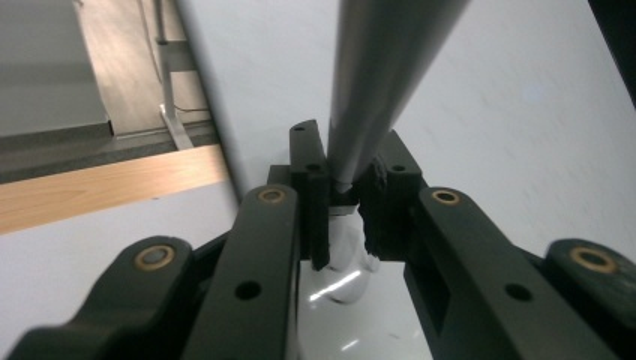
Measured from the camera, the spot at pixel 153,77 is 1978 millimeters away.
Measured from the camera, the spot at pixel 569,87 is 250 millimeters away.
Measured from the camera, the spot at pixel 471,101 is 185 millimeters away.
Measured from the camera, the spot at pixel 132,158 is 1346 millimeters away.
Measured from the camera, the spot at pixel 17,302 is 202 millimeters away.
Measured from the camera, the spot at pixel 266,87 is 122 millimeters away.
